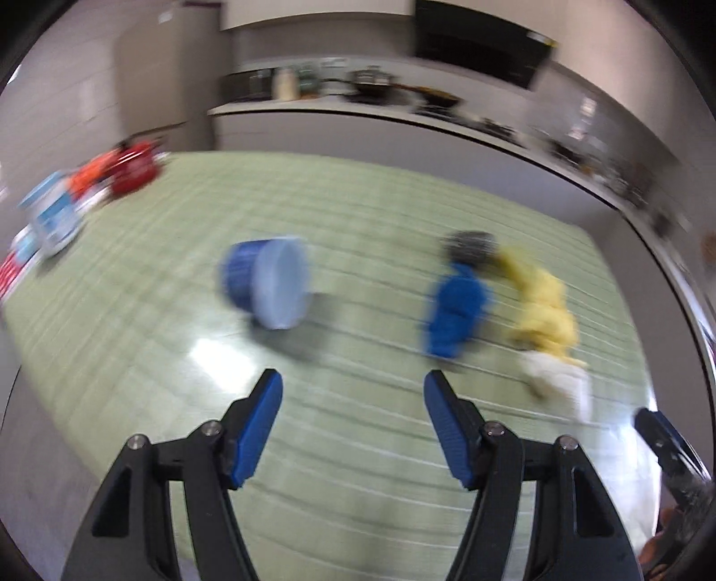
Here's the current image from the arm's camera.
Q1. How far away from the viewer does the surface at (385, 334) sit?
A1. ~253 mm

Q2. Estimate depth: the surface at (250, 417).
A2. ~82 mm

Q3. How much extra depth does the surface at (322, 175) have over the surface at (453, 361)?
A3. ~225 mm

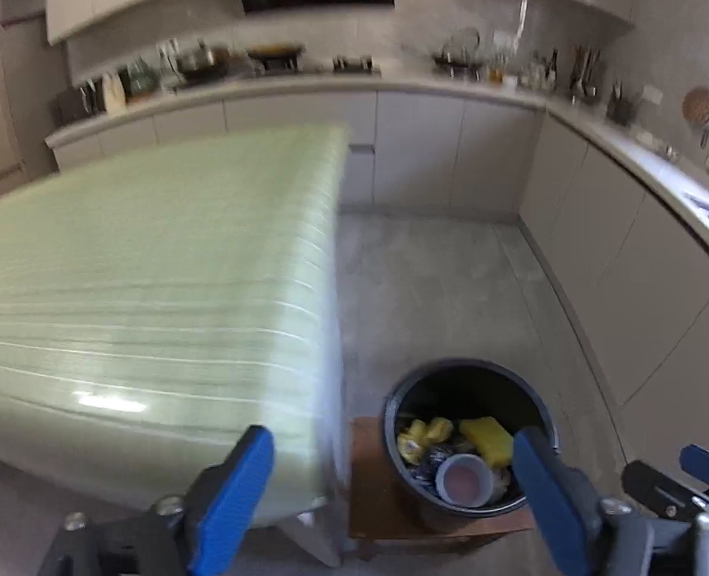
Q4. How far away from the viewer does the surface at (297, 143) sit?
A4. ~664 mm

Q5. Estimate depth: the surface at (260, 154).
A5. ~631 mm

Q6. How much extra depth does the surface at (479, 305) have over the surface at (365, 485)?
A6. ~921 mm

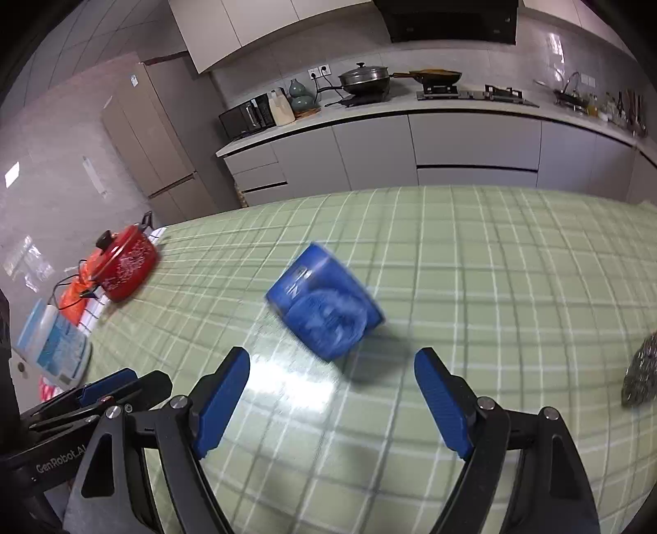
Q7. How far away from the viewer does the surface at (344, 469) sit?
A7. ~128 mm

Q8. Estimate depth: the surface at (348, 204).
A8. ~326 mm

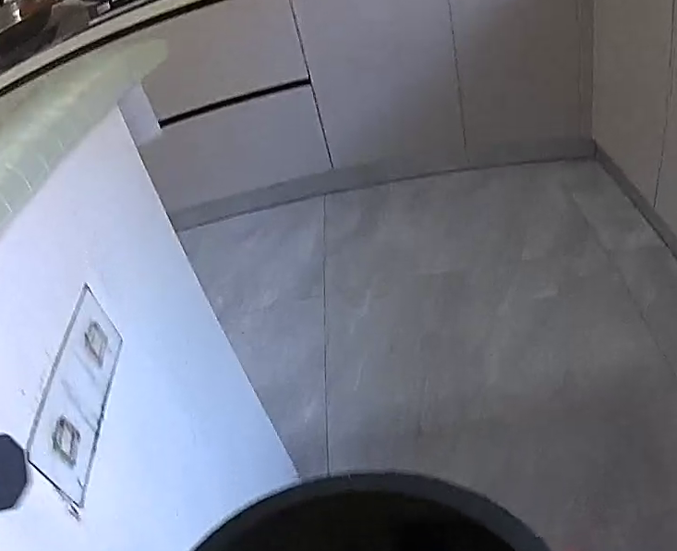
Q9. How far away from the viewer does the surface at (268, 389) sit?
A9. ~1262 mm

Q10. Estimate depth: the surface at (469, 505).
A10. ~267 mm

